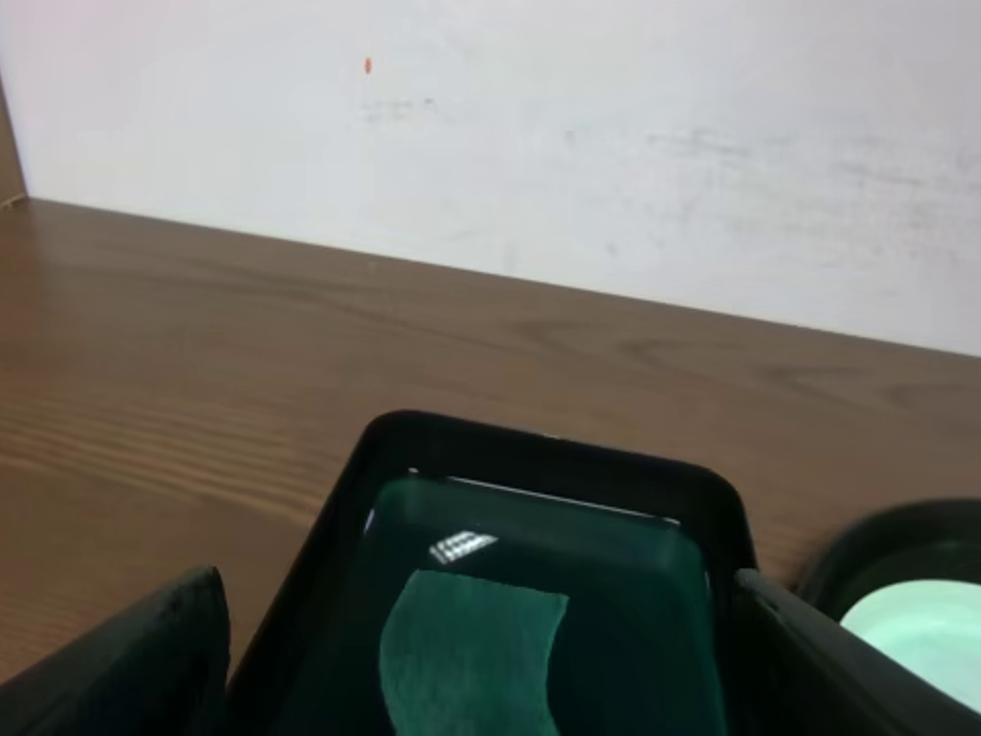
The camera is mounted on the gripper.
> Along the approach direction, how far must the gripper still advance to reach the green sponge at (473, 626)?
12.2cm
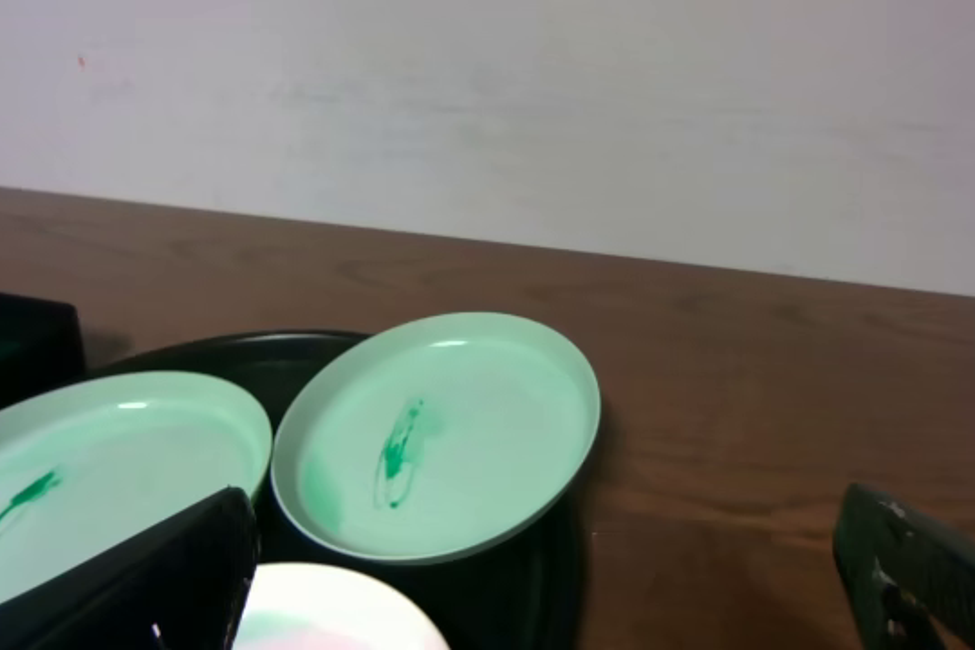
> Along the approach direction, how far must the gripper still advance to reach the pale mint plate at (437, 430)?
22.1cm
